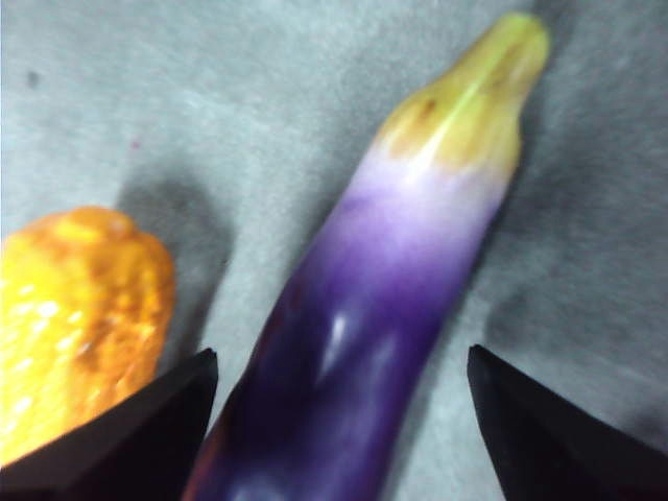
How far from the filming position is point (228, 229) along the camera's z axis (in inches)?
5.73

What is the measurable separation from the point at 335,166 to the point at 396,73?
0.030 metres

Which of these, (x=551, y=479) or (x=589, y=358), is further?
(x=589, y=358)

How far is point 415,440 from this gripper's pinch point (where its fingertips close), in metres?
0.039

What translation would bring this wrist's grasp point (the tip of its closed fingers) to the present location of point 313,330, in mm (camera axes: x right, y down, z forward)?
(-7, -13, -26)

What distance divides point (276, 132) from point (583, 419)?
104mm

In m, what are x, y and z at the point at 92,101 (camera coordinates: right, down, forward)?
(-0.080, -0.047, 0.151)

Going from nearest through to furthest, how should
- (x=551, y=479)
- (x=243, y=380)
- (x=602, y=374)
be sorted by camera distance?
(x=551, y=479) → (x=243, y=380) → (x=602, y=374)

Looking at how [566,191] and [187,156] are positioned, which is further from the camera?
[187,156]

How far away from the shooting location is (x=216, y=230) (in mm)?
147

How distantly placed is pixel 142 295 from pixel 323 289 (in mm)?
56

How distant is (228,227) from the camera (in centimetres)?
14.5

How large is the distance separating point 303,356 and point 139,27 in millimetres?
114

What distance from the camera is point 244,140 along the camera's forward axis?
14.0cm

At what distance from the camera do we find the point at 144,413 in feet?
0.286

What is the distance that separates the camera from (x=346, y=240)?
0.099m

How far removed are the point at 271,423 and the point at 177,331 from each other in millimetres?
72

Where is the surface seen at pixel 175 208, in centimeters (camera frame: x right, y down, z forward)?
(-5.3, -1.3, 14.9)

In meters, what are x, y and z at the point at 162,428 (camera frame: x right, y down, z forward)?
(-0.035, 0.035, 0.092)

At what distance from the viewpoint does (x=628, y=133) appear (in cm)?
11.6

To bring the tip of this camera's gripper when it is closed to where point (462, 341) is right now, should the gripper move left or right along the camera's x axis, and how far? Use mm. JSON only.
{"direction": "right", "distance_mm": 33}

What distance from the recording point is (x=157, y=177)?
0.488ft

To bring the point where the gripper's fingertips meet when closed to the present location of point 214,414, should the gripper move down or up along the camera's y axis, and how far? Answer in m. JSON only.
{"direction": "down", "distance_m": 0.025}

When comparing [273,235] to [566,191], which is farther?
[273,235]

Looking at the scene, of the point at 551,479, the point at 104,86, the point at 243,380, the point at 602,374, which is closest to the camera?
the point at 551,479

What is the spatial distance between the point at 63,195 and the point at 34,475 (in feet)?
0.372

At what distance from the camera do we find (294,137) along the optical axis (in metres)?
0.136
